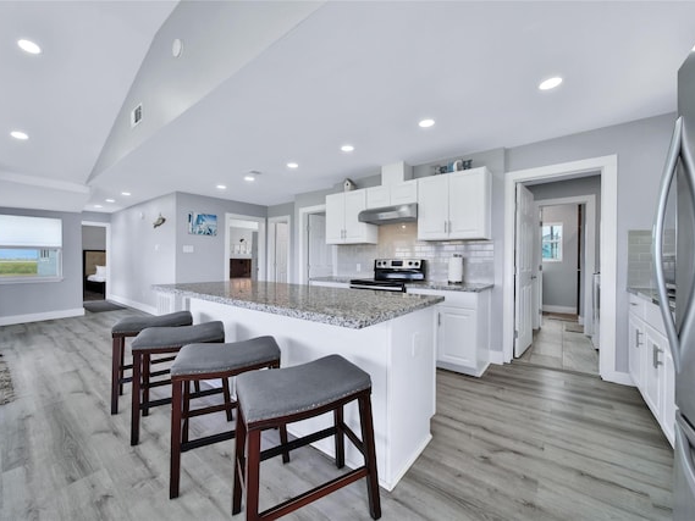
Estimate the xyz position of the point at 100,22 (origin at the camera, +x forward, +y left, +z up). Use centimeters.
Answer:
(221, 180, 175)

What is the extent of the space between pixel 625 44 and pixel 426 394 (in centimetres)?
223

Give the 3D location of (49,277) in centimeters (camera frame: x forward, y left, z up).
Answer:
(558, 548, -32)

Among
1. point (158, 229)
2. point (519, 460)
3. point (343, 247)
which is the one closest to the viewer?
point (519, 460)

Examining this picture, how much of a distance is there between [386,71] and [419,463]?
89.8 inches

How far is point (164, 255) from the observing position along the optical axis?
5.31 meters

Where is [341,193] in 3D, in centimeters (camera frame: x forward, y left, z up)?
(412, 7, 95)

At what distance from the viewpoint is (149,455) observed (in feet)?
5.50

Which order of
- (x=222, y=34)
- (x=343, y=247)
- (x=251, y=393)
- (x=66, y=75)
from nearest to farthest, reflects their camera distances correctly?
1. (x=251, y=393)
2. (x=222, y=34)
3. (x=66, y=75)
4. (x=343, y=247)

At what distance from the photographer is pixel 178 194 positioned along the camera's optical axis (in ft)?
16.5

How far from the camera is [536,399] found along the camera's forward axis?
225 cm

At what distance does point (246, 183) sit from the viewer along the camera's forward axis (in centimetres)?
453

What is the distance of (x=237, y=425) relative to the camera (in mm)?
1205

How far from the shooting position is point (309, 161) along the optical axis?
11.5ft

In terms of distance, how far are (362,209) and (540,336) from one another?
3.11 meters

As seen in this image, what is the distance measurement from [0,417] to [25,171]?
3.97m

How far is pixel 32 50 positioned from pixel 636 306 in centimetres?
492

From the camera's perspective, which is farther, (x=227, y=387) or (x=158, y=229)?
(x=158, y=229)

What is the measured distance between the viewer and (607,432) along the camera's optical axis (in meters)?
1.81

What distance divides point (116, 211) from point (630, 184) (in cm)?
913

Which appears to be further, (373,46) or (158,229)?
(158,229)

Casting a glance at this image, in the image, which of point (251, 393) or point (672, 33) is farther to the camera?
point (672, 33)

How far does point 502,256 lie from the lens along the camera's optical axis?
3019mm
